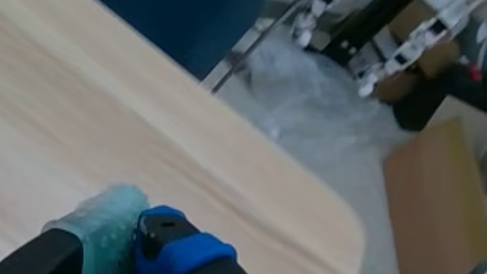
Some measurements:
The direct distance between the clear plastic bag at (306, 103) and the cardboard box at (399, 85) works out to 373 millimeters.
